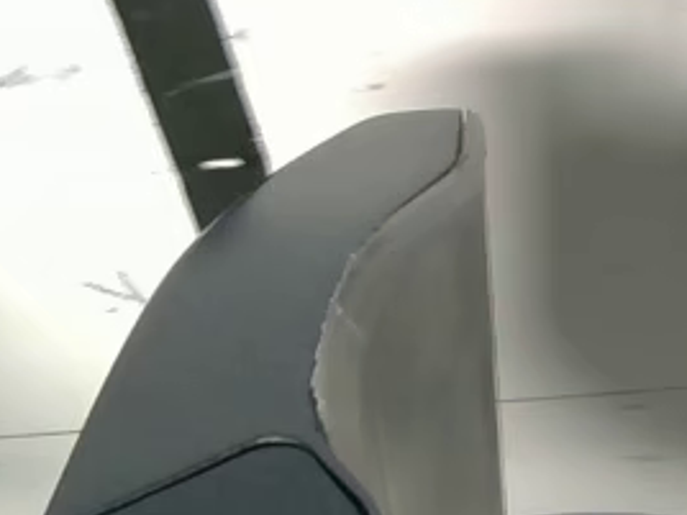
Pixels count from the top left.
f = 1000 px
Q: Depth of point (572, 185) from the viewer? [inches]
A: 7.7 in
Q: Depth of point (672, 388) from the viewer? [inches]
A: 8.6 in
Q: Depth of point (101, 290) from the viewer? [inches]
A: 9.2 in
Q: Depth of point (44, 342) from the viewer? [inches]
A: 9.7 in
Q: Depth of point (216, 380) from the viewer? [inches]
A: 3.3 in
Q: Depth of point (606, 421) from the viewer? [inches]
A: 8.9 in
